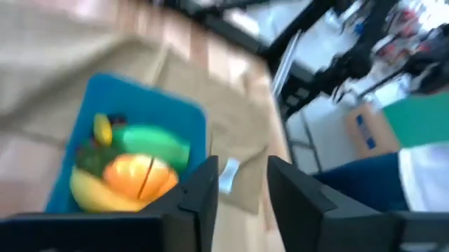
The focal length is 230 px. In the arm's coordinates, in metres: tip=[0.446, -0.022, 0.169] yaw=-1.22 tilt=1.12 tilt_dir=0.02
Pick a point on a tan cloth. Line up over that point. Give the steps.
Tan cloth: at (57, 50)
Spot straight below the gripper: (137, 240)
Error right in the image ~ -0.152 m
Error up in the image ~ 0.202 m
Image right, in the arm's axes = (cos(yaw), sin(yaw)) = (cos(-1.22), sin(-1.22)) = (0.344, -0.939)
Image up, in the arm's axes = (-sin(yaw), cos(yaw)) = (0.939, 0.344)
Move = error right * image right + error up * image up = -0.152 * (0.344, -0.939) + 0.202 * (0.939, 0.344) = (0.137, 0.212) m
New position = tip + move = (0.446, -0.022) + (0.137, 0.212) = (0.583, 0.190) m
Distance to move = sqrt(0.137**2 + 0.212**2) = 0.252 m
Lined up before moving (within 0.02 m)? 0.252 >= 0.02, so no
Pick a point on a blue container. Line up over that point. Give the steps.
Blue container: at (116, 95)
Spot straight below the gripper: (137, 240)
Error right in the image ~ -0.068 m
Error up in the image ~ 0.125 m
Image right, in the arm's axes = (cos(yaw), sin(yaw)) = (cos(-1.22), sin(-1.22)) = (0.344, -0.939)
Image up, in the arm's axes = (-sin(yaw), cos(yaw)) = (0.939, 0.344)
Move = error right * image right + error up * image up = -0.068 * (0.344, -0.939) + 0.125 * (0.939, 0.344) = (0.094, 0.107) m
New position = tip + move = (0.446, -0.022) + (0.094, 0.107) = (0.540, 0.085) m
Distance to move = sqrt(0.094**2 + 0.107**2) = 0.142 m
Lined up before moving (within 0.02 m)? 0.142 >= 0.02, so no
